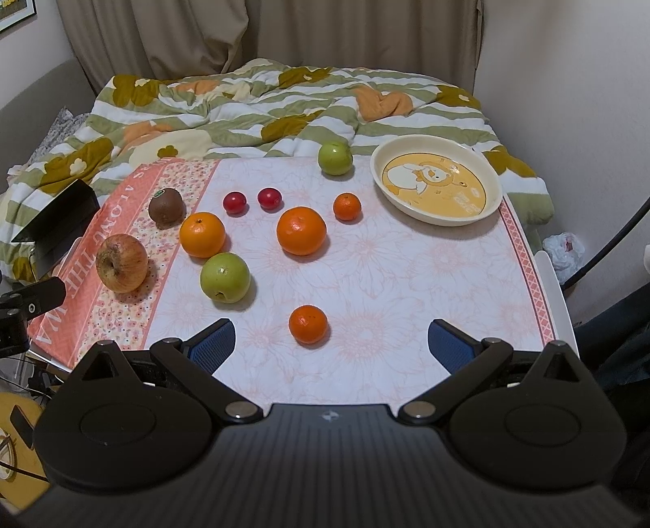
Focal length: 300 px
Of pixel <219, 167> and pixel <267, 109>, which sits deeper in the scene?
pixel <267, 109>
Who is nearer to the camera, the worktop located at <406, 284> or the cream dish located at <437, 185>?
the worktop
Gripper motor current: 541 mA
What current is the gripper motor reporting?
541 mA
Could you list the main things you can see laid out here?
Apples, orange citrus fruits, two small red fruits, a brown fruit, a shallow bowl
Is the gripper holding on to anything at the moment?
No, it's empty
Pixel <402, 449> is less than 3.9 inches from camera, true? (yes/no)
yes
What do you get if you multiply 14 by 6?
Multiplying 14 by 6 gives 84.
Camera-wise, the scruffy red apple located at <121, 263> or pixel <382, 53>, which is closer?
the scruffy red apple located at <121, 263>
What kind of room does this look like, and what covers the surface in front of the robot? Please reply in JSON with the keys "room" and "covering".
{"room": "bedroom", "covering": "pale floral cloth with a reddish patterned border"}
